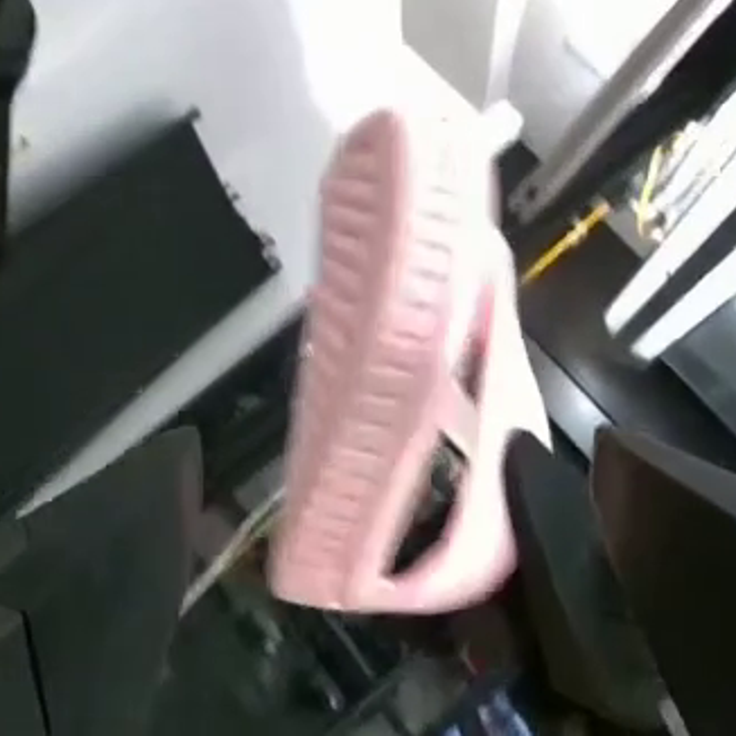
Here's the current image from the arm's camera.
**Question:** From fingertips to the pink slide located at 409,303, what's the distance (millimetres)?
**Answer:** 26

